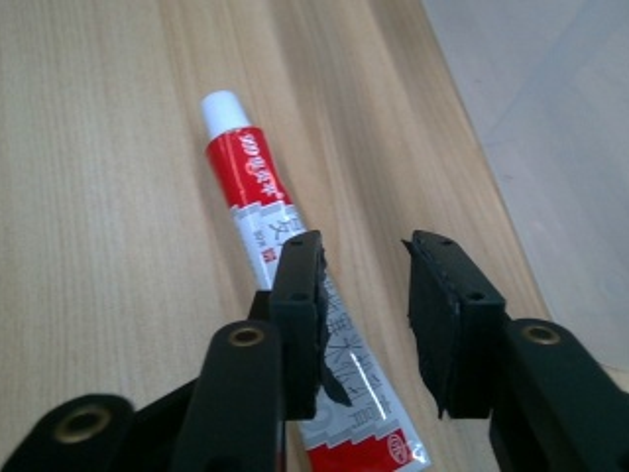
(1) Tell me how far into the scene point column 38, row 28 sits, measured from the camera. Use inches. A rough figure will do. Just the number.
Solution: 7
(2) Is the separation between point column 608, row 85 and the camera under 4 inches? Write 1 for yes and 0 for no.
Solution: 0
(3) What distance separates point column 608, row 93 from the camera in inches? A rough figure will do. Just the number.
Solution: 7
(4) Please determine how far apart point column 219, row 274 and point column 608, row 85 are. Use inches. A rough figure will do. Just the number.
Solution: 7
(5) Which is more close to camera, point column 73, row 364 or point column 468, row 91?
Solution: point column 73, row 364
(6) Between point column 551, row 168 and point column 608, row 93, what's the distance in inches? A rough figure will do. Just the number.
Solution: 2
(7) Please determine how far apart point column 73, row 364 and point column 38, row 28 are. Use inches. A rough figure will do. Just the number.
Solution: 5
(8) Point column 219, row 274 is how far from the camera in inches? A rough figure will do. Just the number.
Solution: 6
